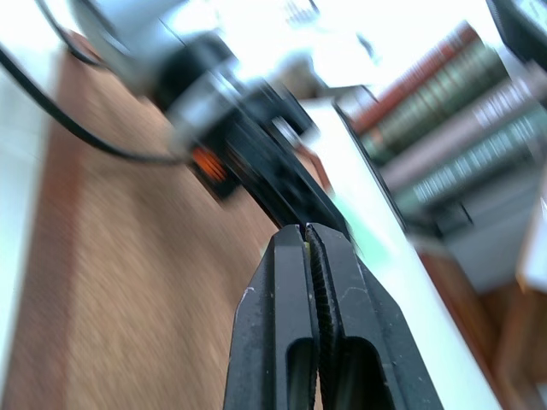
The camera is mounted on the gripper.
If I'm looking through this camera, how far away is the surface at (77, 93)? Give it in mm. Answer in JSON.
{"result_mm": 213}
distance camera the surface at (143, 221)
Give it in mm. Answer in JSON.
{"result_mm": 190}
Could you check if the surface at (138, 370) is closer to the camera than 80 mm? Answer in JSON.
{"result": false}
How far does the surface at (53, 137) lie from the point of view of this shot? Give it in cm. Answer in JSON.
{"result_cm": 18}
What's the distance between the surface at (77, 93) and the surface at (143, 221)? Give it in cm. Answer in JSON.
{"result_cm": 10}
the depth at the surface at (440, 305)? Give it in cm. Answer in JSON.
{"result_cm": 47}
